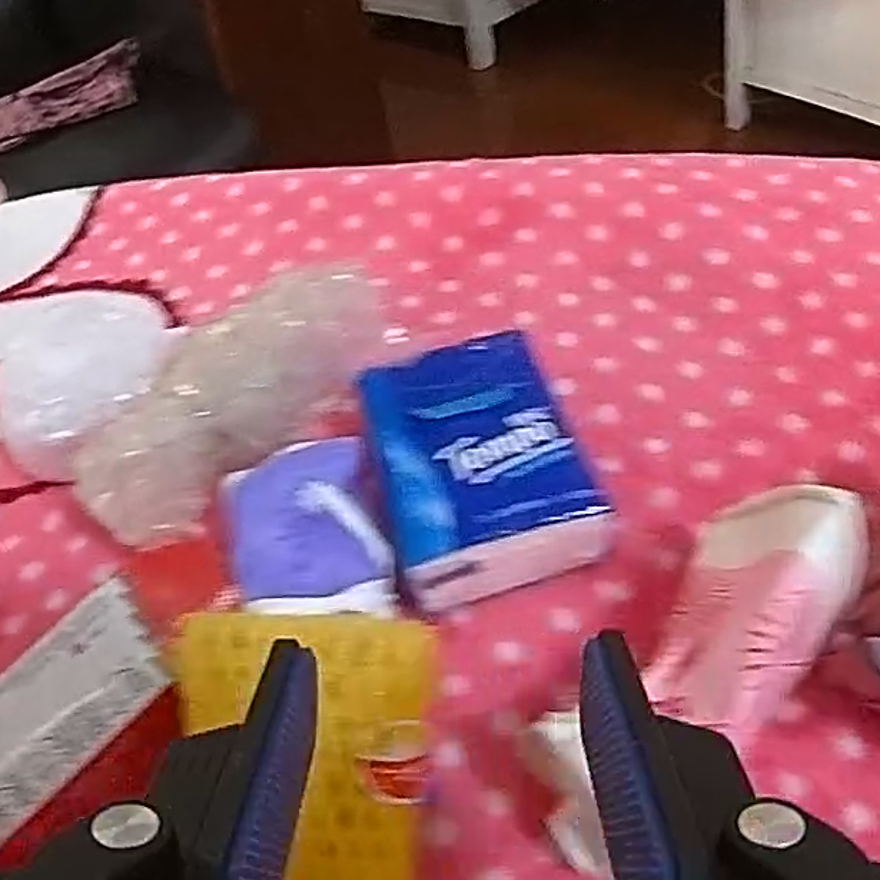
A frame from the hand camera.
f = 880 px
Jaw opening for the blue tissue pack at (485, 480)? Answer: Approximately 5.2 cm.
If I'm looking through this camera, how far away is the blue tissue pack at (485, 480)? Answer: Estimated at 22.2 cm.
